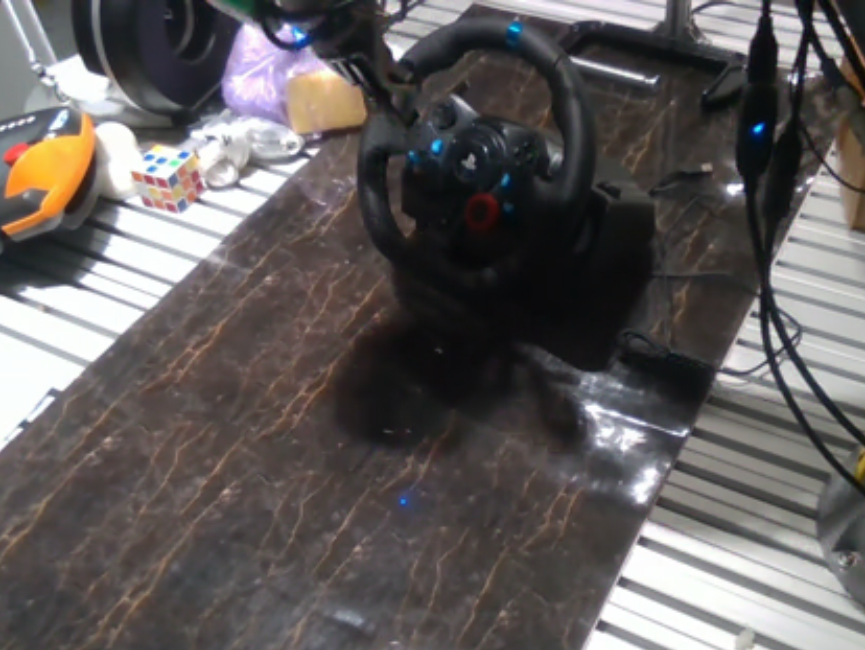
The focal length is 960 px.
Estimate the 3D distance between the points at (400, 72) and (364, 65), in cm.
3.5
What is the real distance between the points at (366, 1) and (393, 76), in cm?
6.7
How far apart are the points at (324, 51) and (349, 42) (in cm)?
2.2
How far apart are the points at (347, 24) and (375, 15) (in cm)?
3.1
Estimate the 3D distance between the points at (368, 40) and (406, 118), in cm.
11.5
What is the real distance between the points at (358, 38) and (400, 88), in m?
0.053
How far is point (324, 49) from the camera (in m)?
0.796
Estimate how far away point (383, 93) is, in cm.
87.2
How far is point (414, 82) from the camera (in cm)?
83.8
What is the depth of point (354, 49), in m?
0.802
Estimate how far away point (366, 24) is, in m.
0.794
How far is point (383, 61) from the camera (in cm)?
82.5
